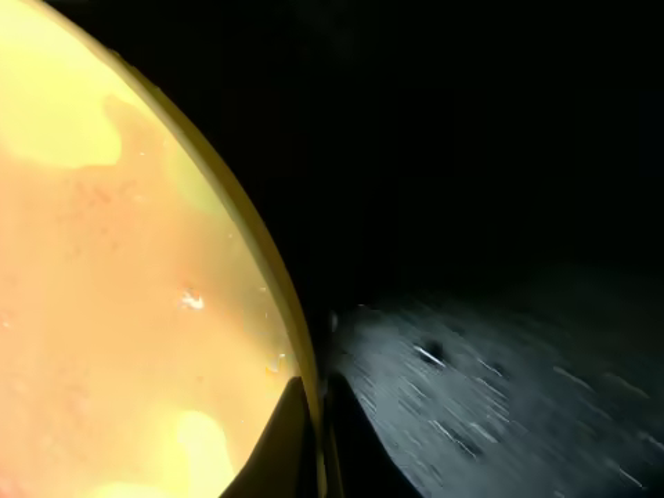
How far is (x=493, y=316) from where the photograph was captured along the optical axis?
10.8cm

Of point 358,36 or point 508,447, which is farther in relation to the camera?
point 508,447

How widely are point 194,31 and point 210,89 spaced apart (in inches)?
0.52

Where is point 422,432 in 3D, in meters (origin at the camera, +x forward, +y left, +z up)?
(0.120, -0.024, -0.048)

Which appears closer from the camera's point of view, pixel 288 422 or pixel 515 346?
pixel 288 422

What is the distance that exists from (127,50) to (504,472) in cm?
14.2

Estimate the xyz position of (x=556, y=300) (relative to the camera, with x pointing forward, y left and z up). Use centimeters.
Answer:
(10.4, -5.0, -1.2)

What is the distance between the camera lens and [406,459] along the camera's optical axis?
0.124 meters

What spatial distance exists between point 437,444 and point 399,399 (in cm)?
1.6

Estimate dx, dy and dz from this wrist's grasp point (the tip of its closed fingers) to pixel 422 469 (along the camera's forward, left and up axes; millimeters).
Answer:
(29, -30, -26)

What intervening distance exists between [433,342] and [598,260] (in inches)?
1.59

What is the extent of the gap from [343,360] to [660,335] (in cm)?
7.1

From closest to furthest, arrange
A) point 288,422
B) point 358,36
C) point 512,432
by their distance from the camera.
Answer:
point 288,422, point 358,36, point 512,432

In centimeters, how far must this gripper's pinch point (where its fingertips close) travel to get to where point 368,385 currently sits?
2.9

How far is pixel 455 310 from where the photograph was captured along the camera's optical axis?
10.9 centimetres

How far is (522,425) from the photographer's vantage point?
0.374ft

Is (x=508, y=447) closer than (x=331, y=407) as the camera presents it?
No

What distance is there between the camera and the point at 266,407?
0.103 metres

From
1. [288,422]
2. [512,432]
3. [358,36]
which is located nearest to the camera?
[288,422]

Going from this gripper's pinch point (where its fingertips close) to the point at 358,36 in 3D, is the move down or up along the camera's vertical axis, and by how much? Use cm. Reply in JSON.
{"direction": "up", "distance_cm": 7.9}

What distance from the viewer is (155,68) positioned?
0.344 feet

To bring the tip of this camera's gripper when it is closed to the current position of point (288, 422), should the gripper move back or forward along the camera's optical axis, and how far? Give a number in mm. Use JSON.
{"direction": "back", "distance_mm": 22}

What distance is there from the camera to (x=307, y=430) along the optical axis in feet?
0.232

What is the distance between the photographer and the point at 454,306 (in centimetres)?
10.9

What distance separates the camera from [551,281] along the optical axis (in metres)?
0.103

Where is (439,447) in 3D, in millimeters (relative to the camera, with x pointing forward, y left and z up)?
(120, -28, -53)

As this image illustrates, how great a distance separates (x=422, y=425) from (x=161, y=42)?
11.6cm
